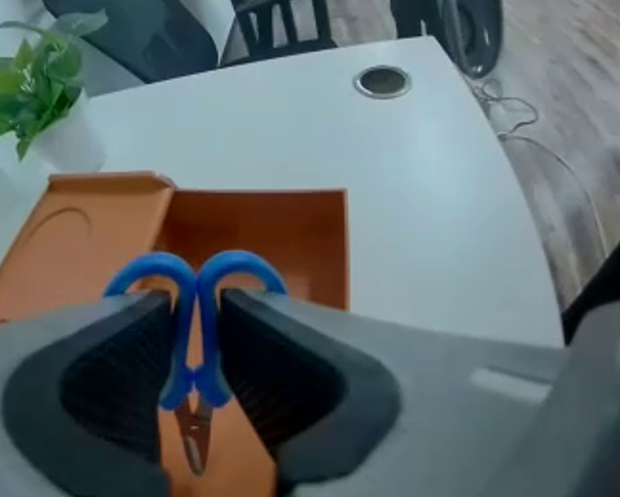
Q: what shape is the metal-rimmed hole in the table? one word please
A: round
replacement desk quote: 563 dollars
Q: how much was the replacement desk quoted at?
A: the replacement desk was quoted at 563 dollars.
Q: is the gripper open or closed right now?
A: mostly closed, gripping the scissors
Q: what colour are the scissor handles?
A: the scissor handles are blue.
Q: Okay, the spot at pixel [284, 14] versus the container at [284, 226]: which one's closer to the camera?
A: container at [284, 226]
Q: What is the distance between the camera and the scissors at [199, 287], in cm? Digits only.
A: 11.4
